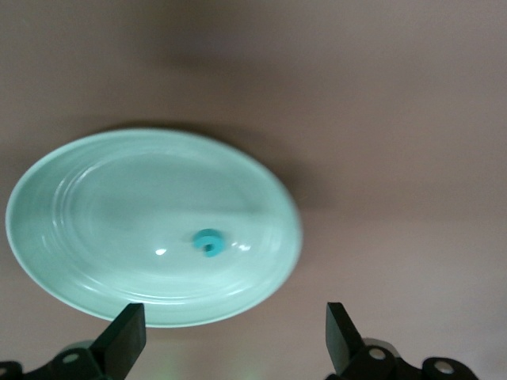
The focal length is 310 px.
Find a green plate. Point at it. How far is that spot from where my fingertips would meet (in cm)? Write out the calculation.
Where the fingertips would meet: pixel (236, 309), depth ≈ 16.4 cm
Green plate: pixel (168, 221), depth ≈ 22.8 cm
Forward = object depth - fingertip depth = 22.8 - 16.4 = 6.4 cm
Right of the fingertips ≈ -5.5 cm
Down from the fingertips ≈ -4.2 cm
Total distance = sqrt(forward^2 + right^2 + down^2) = sqrt(6.4^2 + (-5.5)^2 + (-4.2)^2) = 9.4 cm
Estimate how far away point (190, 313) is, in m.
0.279
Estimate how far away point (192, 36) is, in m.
0.160
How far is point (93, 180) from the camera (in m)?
0.199
